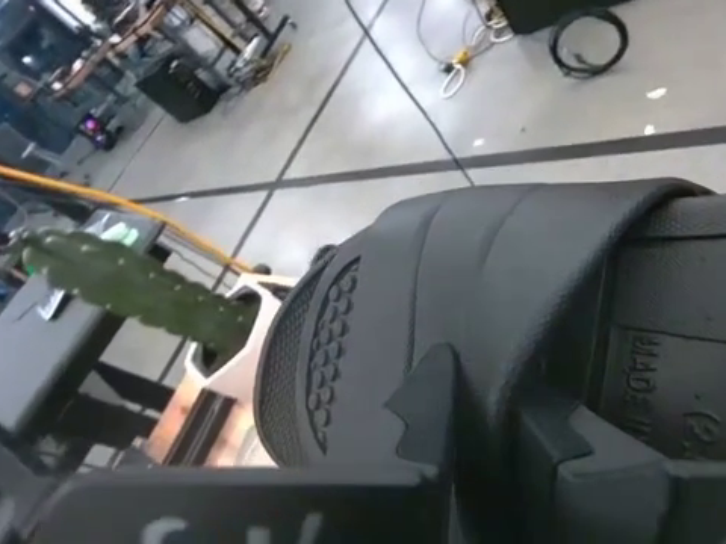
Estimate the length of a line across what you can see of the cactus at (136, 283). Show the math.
Physical span ≈ 6.6 cm
Edge pixels: (123, 315), (148, 256)
Span in the image = √((148 − 123)² + (315 − 256)²) = 64 px
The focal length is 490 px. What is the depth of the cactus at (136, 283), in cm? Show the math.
Depth = focal length × physical span / span in the image = 490 × 6.6 / 64 = 50.5 cm
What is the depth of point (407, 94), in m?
2.864
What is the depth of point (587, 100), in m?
2.003
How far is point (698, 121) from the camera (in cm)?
165.1
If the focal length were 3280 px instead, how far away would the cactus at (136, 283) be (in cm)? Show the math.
Depth = focal length × physical span / span in the image = 3280 × 6.6 / 64 = 338.2 cm
